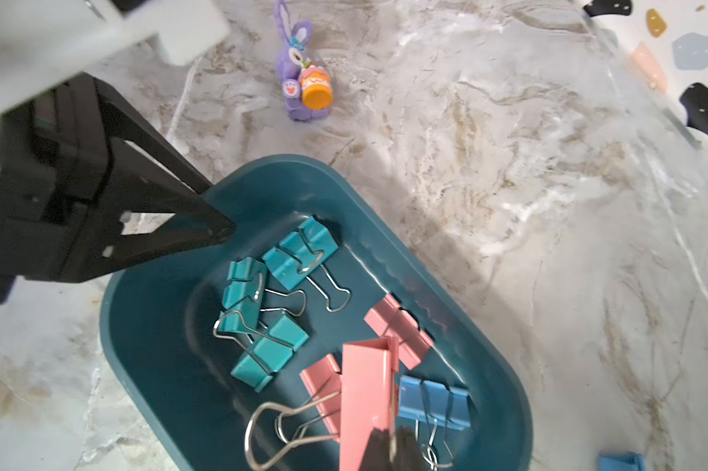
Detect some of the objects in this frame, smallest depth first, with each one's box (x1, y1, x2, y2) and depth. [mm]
1. blue binder clip: [213, 310, 309, 392]; 223 mm
2. blue binder clip: [398, 375, 471, 431]; 227 mm
3. blue binder clip: [220, 257, 307, 333]; 228 mm
4. blue binder clip: [262, 216, 351, 312]; 234 mm

